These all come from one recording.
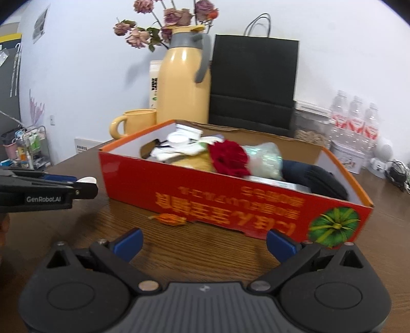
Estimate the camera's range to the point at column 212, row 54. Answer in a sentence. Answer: The range from the camera to the point at column 212, row 54 is 47.1 cm.
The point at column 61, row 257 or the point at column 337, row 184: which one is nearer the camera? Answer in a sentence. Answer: Of the point at column 61, row 257 and the point at column 337, row 184, the shallower in depth is the point at column 61, row 257.
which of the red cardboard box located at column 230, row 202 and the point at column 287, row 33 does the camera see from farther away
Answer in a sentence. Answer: Ranking the red cardboard box located at column 230, row 202 and the point at column 287, row 33 by depth, the farther comes out as the point at column 287, row 33.
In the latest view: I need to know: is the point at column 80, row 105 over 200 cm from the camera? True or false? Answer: False.
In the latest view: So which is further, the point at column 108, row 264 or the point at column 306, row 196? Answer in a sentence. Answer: Comparing the point at column 108, row 264 with the point at column 306, row 196, the object at greater depth is the point at column 306, row 196.
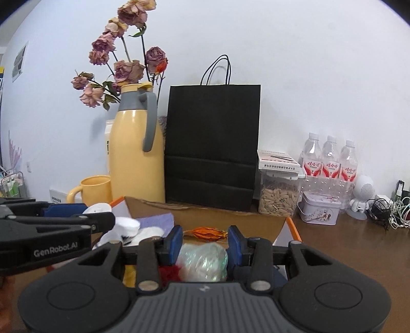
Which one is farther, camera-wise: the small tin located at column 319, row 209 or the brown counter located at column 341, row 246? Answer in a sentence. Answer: Of the small tin located at column 319, row 209 and the brown counter located at column 341, row 246, the more distant from the viewpoint is the small tin.
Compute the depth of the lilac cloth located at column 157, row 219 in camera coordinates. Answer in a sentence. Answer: Looking through the camera, the lilac cloth located at column 157, row 219 is about 35.5 cm away.
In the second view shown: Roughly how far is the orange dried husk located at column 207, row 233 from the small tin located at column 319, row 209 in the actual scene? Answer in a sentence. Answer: Going straight from the orange dried husk located at column 207, row 233 to the small tin located at column 319, row 209 covers 29.5 cm.
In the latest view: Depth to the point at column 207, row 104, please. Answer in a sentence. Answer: The point at column 207, row 104 has a depth from the camera of 46.1 cm.
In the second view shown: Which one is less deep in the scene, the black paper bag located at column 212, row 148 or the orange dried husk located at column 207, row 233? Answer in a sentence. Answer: In the comparison between the black paper bag located at column 212, row 148 and the orange dried husk located at column 207, row 233, the closer to the camera is the orange dried husk.
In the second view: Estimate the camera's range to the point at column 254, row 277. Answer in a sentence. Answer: The camera is separated from the point at column 254, row 277 by 6.2 cm.
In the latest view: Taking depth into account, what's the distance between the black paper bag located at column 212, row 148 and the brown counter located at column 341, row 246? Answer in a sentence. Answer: The estimated distance from the brown counter located at column 341, row 246 to the black paper bag located at column 212, row 148 is 39.6 cm.
